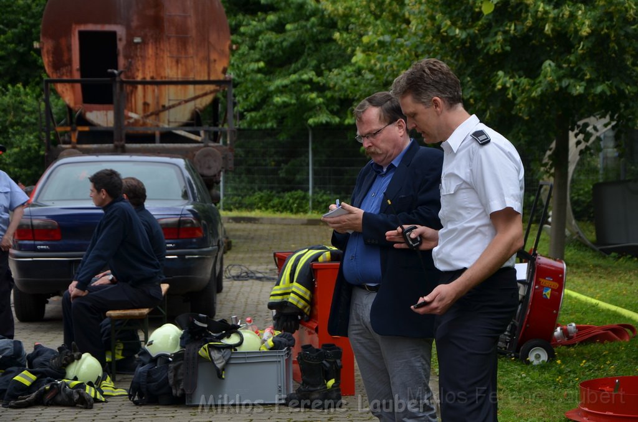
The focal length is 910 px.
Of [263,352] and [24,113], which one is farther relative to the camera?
[24,113]

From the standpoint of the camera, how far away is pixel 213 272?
9641 mm

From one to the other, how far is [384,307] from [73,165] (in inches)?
273

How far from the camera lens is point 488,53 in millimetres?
12898

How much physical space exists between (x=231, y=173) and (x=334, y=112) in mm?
3576

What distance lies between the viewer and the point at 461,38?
41.1 feet

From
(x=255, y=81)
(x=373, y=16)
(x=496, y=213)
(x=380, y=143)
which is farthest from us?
(x=255, y=81)

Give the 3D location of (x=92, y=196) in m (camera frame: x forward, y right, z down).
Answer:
(7.57, -1.89, -0.12)

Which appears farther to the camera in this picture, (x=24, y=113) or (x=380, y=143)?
(x=24, y=113)

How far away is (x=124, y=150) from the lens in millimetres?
13086

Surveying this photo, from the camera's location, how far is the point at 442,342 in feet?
11.8

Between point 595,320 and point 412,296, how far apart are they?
19.1ft

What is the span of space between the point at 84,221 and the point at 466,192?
6.22m

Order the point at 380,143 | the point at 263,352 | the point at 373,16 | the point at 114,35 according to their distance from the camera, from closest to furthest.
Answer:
the point at 380,143 → the point at 263,352 → the point at 114,35 → the point at 373,16

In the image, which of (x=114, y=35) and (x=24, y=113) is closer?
(x=114, y=35)

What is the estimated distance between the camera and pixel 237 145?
27203 mm

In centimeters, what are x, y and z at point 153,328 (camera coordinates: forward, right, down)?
(951, -173, 124)

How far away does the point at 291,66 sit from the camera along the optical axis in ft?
89.5

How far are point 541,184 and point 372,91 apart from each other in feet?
33.7

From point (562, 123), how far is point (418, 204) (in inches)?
395

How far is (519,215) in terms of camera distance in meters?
3.44

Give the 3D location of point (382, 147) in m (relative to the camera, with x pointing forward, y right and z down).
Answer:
(4.31, 0.30, -0.30)

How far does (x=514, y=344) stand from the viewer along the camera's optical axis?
7.46m
